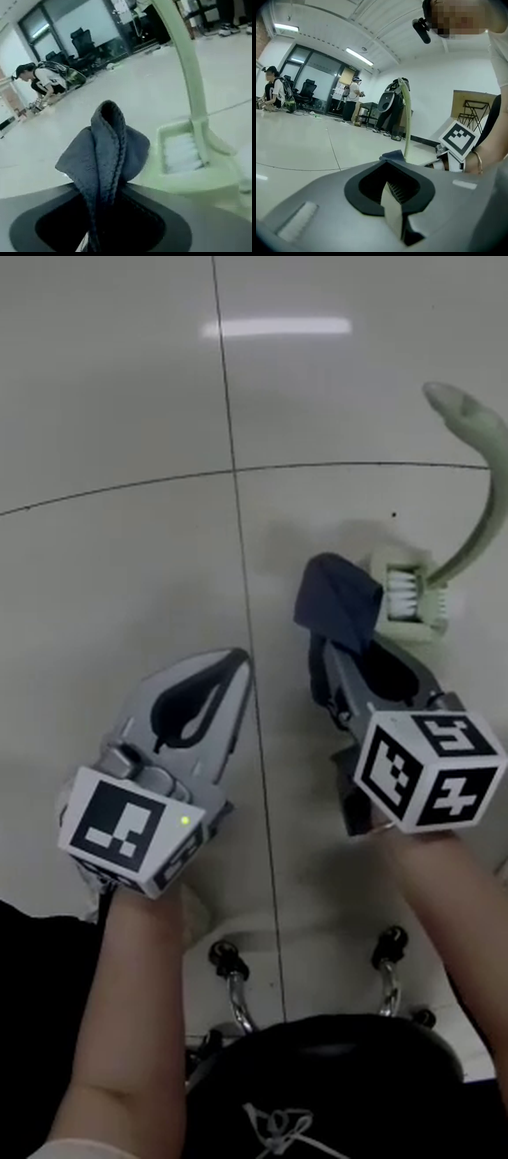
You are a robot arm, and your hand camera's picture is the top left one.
the cloth seen at column 105, row 152 distance from viewpoint (millimetres): 96
nearer the camera, the surface at column 41, row 176 or the surface at column 96, row 39: surface at column 41, row 176
the surface at column 79, row 79 range from camera (millimetres): 1924
camera range to the surface at column 70, row 161 (millimetres): 92
3D dist the surface at column 147, row 66 to the surface at column 94, row 29 (millimetres): 2836
the surface at column 94, row 29 distance to camera (millimetres): 2911
